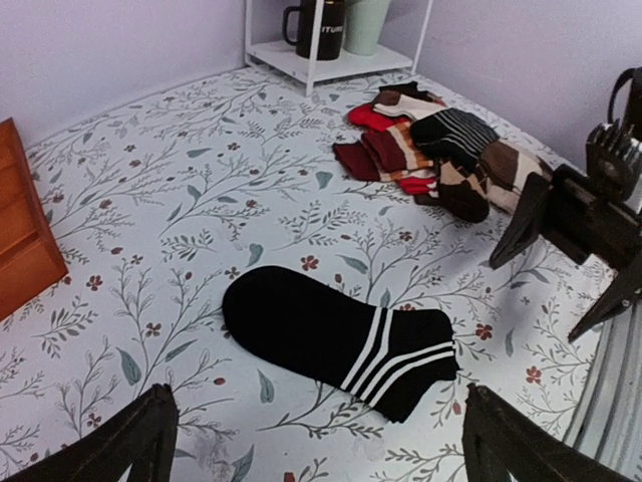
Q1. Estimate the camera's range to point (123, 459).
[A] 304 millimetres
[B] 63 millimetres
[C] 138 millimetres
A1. B

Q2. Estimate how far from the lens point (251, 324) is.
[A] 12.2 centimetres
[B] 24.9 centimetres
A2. B

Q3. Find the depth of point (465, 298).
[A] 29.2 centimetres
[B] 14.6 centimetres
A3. A

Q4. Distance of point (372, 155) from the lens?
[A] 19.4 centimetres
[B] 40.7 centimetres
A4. B

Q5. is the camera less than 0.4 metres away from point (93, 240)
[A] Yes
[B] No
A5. A

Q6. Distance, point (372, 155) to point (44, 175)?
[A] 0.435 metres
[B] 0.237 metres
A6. A

